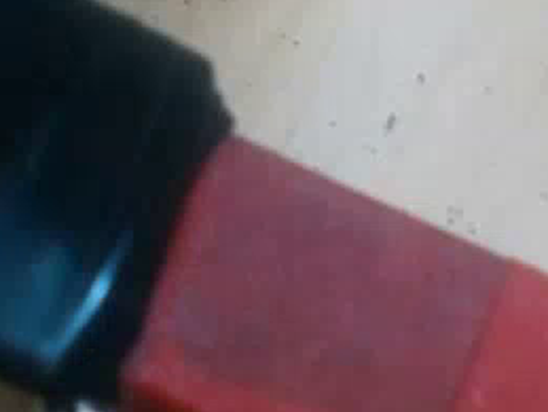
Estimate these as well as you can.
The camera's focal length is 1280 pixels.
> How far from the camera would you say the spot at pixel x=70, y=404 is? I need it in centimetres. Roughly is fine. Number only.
8
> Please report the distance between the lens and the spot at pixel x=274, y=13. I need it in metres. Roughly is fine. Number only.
0.30
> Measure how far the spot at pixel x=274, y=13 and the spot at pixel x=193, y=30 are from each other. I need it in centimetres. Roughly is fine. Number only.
2
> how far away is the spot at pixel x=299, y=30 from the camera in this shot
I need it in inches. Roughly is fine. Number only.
12
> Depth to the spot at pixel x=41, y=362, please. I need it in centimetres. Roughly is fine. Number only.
8
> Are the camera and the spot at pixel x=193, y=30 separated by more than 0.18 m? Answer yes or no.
Yes
